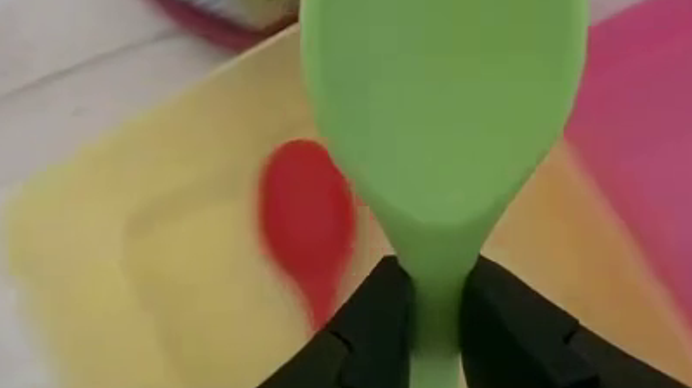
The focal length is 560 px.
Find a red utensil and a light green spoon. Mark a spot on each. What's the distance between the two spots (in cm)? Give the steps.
Red utensil: at (307, 219), depth ≈ 24.7 cm
Light green spoon: at (443, 51), depth ≈ 8.5 cm
Offset in the image plane ≈ 5.5 cm
Depth offset = 24.7 − 8.5 = 16.2 cm
Total distance = √(offset in the image plane² + depth offset²) = √(5.5² + 16.2²) = 17.1 cm
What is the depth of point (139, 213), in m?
0.256
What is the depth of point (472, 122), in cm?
8.8
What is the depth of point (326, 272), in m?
0.243
